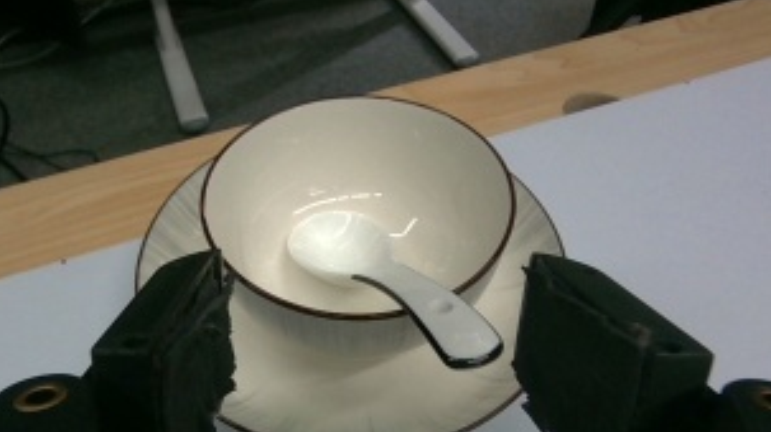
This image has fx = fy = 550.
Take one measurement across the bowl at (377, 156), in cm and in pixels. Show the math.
Real span ~ 11.1 cm
Opposite edges: (202, 209), (512, 209)
Apparent span = 512 - 202 = 310 px
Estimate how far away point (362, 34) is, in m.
1.64
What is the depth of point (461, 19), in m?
1.65
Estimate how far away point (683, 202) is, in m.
0.29
